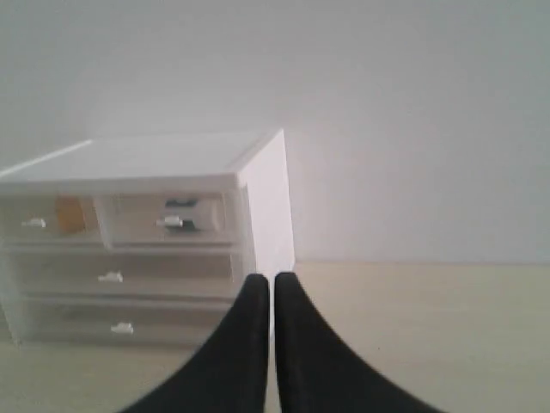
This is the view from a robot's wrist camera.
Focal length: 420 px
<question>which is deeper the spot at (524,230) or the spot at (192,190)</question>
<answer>spot at (524,230)</answer>
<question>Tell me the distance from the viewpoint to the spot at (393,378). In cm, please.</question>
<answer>45.1</answer>
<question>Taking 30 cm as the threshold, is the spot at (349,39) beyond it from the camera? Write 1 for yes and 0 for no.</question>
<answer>1</answer>
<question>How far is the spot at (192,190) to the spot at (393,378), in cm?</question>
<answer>29.0</answer>
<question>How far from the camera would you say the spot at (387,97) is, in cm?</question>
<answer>60.6</answer>
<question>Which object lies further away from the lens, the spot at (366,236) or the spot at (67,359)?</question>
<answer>spot at (366,236)</answer>
